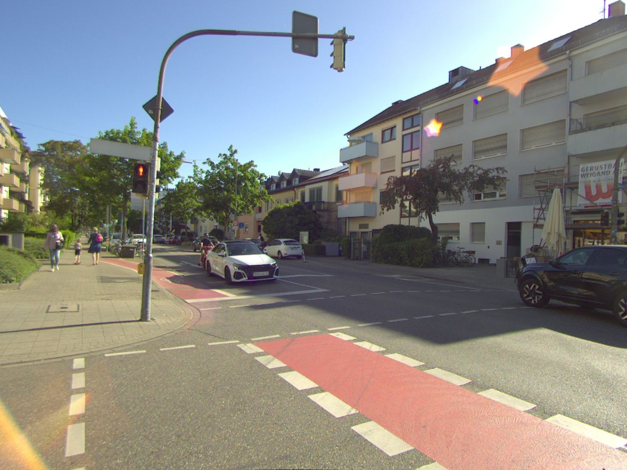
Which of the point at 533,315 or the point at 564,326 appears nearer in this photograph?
the point at 564,326

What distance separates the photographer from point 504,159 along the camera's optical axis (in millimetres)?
25836

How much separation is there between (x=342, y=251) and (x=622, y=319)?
2111 centimetres

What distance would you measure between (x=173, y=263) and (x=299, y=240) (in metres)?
16.0

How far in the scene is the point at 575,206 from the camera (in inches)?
862

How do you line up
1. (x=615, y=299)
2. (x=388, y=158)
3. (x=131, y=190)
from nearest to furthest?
(x=131, y=190) → (x=615, y=299) → (x=388, y=158)

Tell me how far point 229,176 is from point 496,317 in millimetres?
35034

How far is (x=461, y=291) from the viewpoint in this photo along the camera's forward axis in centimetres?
1174

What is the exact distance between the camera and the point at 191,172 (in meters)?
41.9

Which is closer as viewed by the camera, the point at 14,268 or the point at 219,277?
the point at 14,268

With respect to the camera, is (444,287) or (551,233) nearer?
(444,287)

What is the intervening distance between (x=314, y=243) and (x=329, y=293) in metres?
22.2

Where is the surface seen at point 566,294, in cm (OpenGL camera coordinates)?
(566, -129, -890)

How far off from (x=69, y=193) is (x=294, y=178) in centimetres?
3381

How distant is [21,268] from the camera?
34.9 feet

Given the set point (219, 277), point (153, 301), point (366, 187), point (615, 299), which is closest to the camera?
point (615, 299)

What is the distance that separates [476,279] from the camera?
649 inches

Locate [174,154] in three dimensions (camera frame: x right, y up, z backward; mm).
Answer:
(-11291, 6268, -30954)

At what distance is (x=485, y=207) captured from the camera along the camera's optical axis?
26.9m

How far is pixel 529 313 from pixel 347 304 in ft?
12.3

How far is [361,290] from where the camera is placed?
11.1 m

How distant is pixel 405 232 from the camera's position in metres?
26.2

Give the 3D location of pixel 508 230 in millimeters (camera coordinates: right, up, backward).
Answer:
(13229, 328, -26844)
